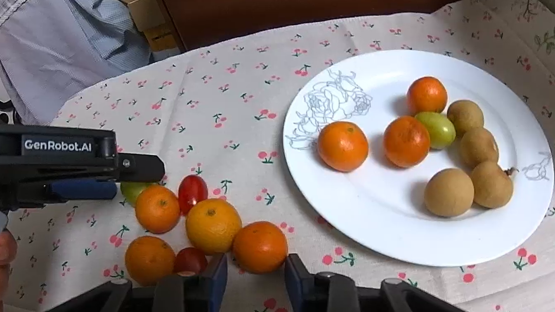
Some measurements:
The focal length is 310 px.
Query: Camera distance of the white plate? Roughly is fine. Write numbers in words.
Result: Seventeen centimetres.
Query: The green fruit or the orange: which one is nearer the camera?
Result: The orange.
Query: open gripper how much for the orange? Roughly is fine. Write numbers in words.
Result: Three centimetres.
